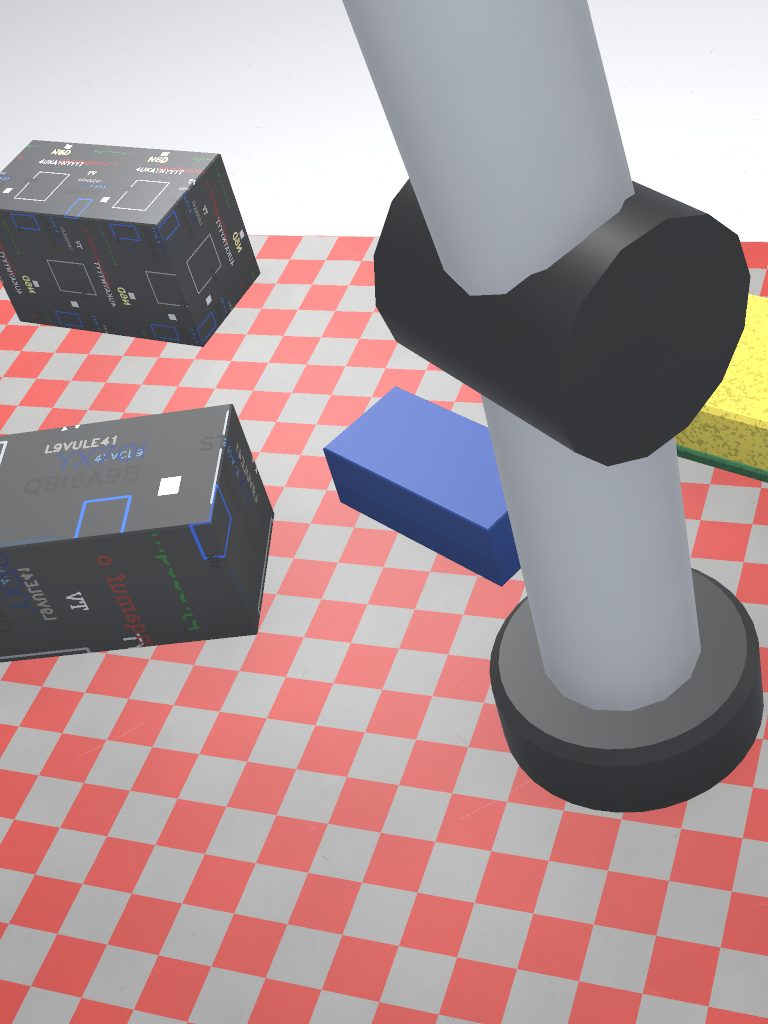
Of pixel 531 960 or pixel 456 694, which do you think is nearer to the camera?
pixel 531 960

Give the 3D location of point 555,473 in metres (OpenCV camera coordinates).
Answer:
(0.050, -0.011, 0.456)

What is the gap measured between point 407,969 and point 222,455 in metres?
0.215

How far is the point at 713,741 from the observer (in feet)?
1.714

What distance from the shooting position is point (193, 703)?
2.042 ft

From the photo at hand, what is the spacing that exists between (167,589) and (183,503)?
0.039 meters

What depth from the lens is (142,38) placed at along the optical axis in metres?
2.530

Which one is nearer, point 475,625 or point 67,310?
point 475,625

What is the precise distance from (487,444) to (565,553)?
0.168 metres

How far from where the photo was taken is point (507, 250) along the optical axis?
1.305 feet

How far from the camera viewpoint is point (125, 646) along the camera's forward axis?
0.650 metres

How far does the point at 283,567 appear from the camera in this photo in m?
0.666

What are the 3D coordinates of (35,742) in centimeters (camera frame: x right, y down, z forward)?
(-13.9, 9.2, 62.6)

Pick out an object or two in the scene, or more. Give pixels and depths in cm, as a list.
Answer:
- block (427, 481): 63.5 cm

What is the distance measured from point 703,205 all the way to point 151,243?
1251 mm

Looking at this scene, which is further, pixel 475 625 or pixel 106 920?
pixel 475 625

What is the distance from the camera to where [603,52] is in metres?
2.180

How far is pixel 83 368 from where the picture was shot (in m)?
0.801
